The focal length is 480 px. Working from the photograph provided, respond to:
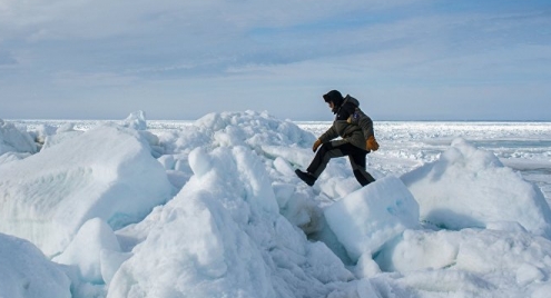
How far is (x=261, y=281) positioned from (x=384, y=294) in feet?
3.36

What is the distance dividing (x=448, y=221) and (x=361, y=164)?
111 centimetres

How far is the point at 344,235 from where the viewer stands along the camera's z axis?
4.46 meters

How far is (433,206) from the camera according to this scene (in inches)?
209

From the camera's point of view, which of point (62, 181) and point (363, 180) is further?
point (363, 180)

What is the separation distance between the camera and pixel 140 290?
2570 mm

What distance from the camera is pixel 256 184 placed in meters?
4.13

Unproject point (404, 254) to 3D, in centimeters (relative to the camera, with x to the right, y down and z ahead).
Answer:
(110, 90, 429)

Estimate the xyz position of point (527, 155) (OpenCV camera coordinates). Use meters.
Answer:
(9.95, 0.24, 20.44)

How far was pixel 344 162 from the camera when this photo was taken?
25.4 ft

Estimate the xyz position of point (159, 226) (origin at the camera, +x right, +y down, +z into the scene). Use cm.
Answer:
(-72, 48, 291)

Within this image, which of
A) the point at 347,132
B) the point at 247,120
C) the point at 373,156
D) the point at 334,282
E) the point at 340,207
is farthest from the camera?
the point at 373,156

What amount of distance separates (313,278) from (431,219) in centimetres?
201

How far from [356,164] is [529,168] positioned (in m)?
12.0

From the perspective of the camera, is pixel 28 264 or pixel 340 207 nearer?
pixel 28 264

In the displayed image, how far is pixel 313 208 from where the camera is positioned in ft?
16.2

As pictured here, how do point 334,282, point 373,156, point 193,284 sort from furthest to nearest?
point 373,156 → point 334,282 → point 193,284

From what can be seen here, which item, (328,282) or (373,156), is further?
(373,156)

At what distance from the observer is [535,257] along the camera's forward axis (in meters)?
3.74

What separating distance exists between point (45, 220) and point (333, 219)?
101 inches

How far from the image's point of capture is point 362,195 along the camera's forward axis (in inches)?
173

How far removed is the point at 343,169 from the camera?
6.64 metres

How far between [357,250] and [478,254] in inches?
37.5
